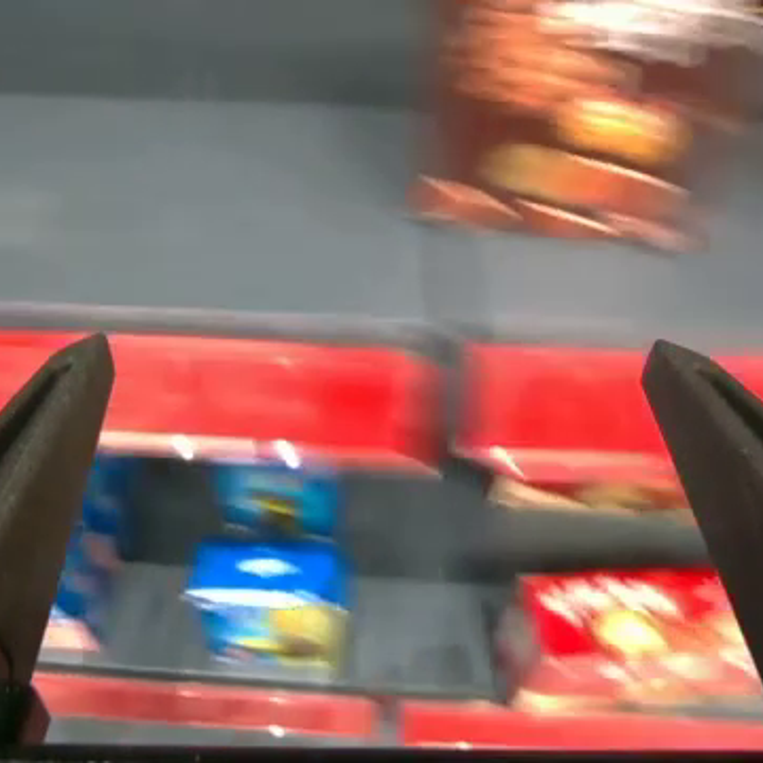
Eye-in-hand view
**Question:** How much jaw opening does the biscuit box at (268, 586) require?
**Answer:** 4.0 inches

